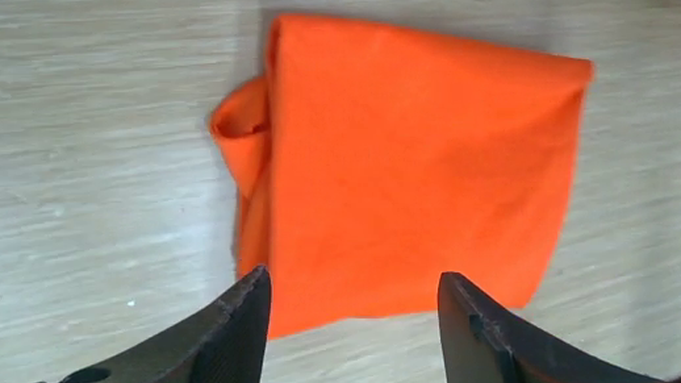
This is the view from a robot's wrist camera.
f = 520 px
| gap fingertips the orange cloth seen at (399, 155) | 18.7 cm. |
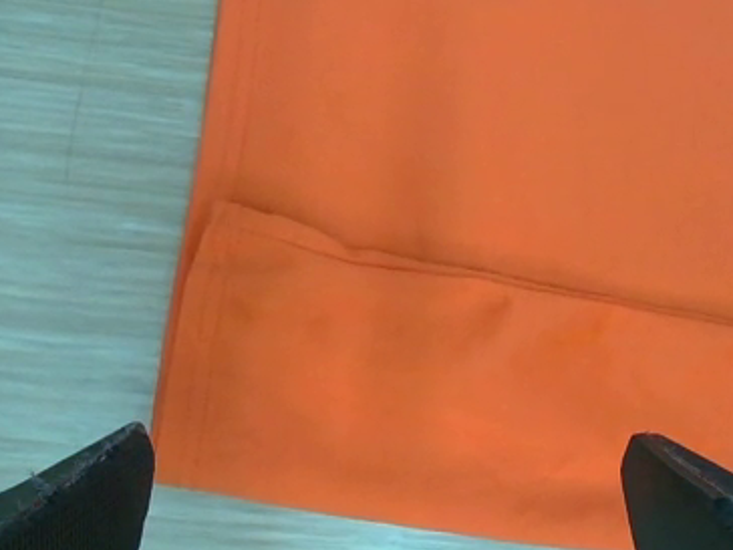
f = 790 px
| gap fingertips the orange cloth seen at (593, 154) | 22.7 cm. |
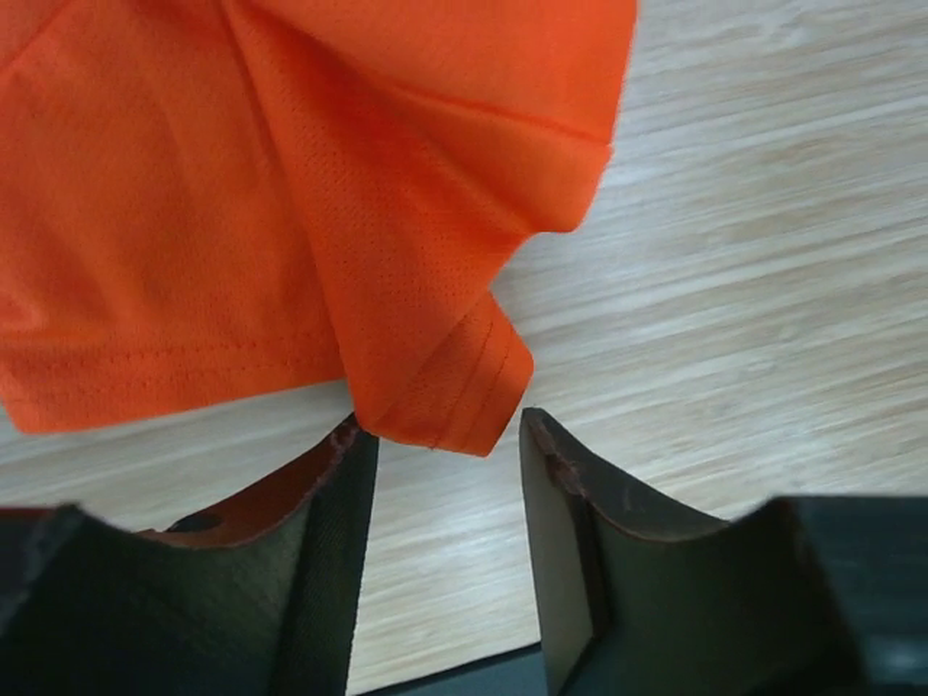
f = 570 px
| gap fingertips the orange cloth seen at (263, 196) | 7.1 cm. |
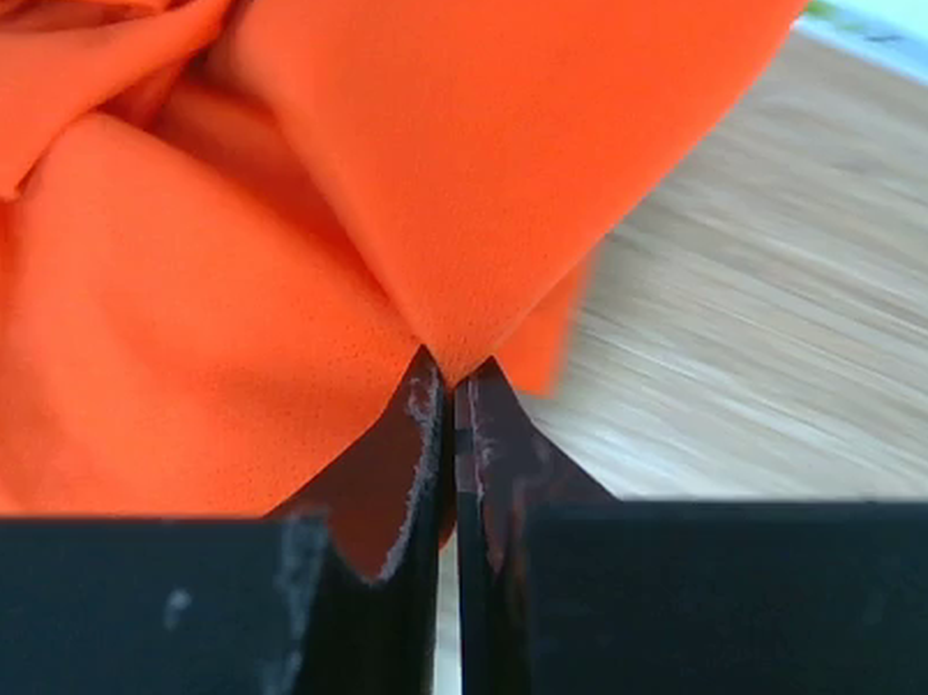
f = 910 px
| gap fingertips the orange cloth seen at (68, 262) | 11.7 cm. |
